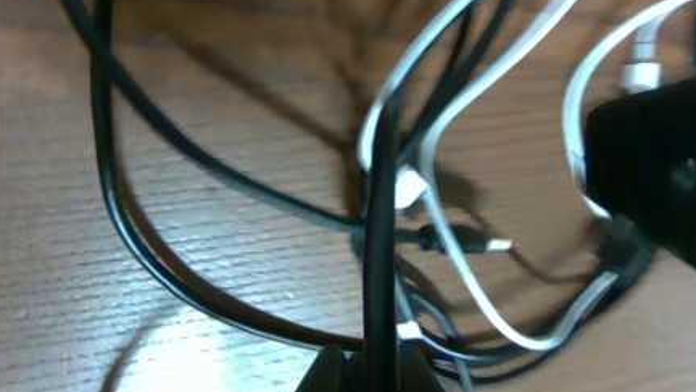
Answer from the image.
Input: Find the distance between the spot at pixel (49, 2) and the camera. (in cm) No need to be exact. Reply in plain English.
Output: It's roughly 14 cm from the lens.
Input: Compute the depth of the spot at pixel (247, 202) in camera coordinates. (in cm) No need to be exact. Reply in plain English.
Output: Around 17 cm.
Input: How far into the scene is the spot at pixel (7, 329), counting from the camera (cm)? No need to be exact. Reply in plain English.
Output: About 16 cm from the camera.
